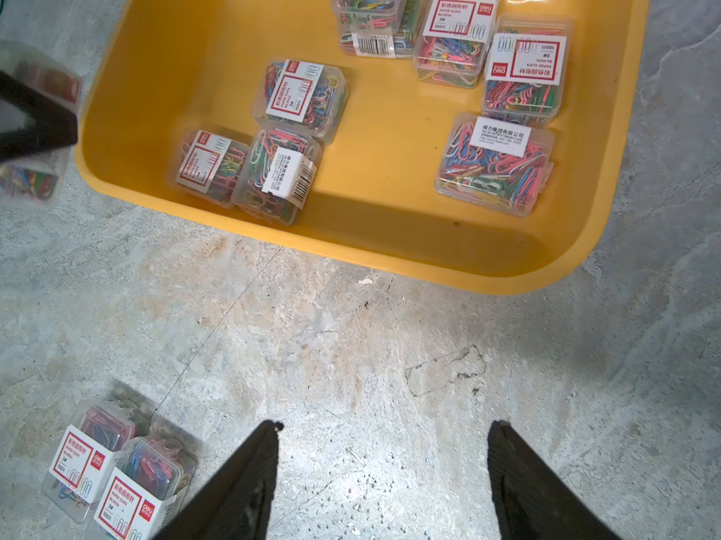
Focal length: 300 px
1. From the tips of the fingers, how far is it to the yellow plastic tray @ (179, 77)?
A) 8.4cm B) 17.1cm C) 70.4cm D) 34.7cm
D
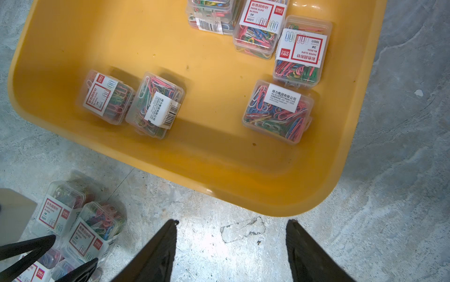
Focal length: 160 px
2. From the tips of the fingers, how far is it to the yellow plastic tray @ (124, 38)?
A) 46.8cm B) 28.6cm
B
